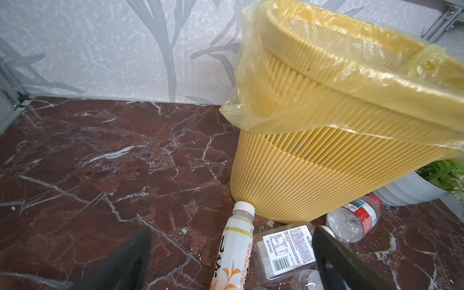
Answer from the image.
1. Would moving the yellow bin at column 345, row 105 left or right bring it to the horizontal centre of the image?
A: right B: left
B
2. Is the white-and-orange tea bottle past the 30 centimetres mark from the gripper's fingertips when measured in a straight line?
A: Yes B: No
B
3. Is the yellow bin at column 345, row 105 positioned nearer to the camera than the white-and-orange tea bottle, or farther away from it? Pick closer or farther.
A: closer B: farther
A
